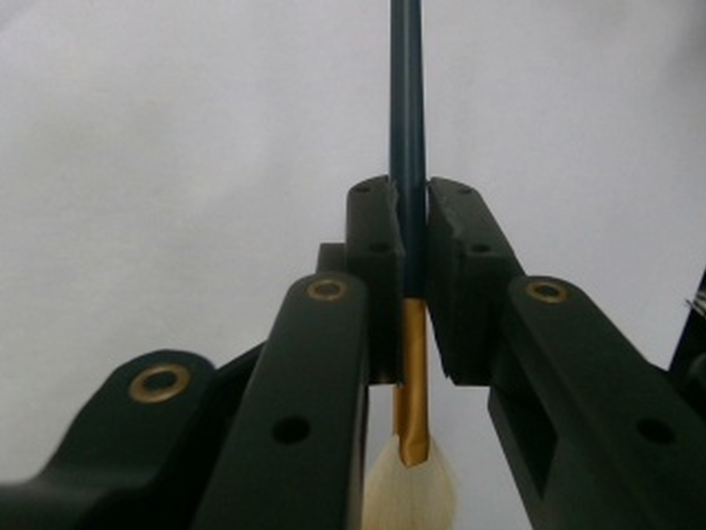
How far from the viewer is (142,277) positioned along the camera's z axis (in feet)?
0.549

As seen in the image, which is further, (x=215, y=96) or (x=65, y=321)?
(x=215, y=96)

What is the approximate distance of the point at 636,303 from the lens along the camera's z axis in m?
0.185

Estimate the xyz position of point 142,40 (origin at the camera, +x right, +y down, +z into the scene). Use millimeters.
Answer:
(-85, -90, 198)

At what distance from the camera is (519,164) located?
199mm

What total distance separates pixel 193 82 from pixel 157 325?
0.098 meters

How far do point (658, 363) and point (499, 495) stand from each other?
0.271 feet

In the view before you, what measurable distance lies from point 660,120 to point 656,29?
5.7cm

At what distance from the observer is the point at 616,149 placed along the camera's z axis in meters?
0.208

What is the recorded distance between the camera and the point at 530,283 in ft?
0.262

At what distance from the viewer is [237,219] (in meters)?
0.178

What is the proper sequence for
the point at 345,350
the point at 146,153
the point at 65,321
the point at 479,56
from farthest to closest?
the point at 479,56 → the point at 146,153 → the point at 65,321 → the point at 345,350

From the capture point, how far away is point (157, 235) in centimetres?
17.3

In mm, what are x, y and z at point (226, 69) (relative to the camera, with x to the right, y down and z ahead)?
(-51, -80, 198)

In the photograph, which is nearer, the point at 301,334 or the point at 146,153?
the point at 301,334

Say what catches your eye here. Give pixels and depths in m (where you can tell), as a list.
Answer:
- pale bristles (411, 491): 0.101 m
- gold ferrule (413, 383): 0.098 m
- paintbrush (407, 133)

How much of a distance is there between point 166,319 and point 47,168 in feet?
0.233

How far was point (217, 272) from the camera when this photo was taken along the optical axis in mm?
171
